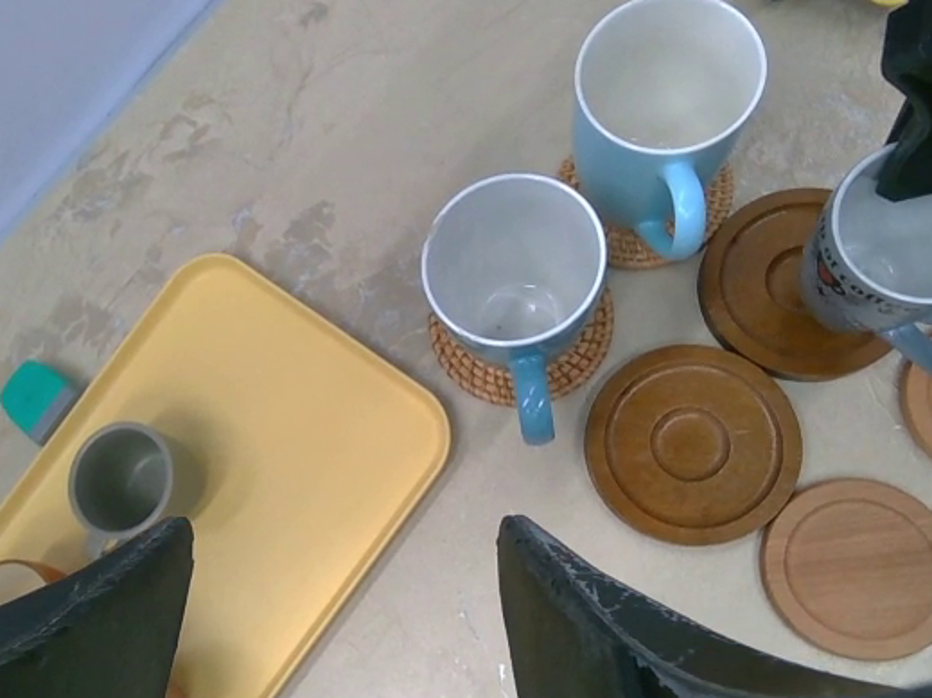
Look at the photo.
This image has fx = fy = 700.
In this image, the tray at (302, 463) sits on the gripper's left.
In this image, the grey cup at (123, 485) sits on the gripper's left.
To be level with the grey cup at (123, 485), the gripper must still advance 17.8 centimeters.
